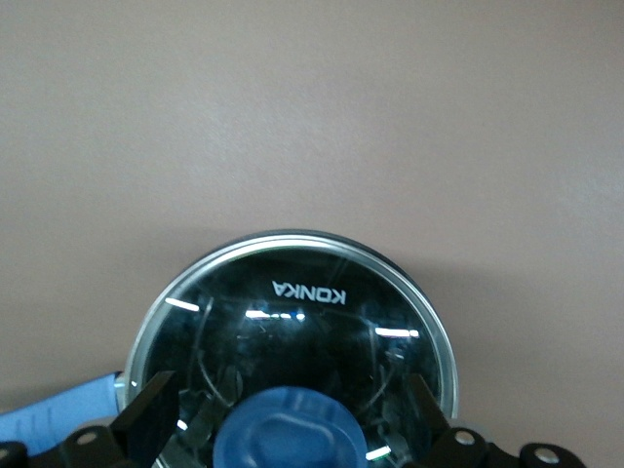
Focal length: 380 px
Q: I'd like to know the vertical offset, gripper frame, from my fingers' line to the blue knob. I need it in inches.
A: down 0.6
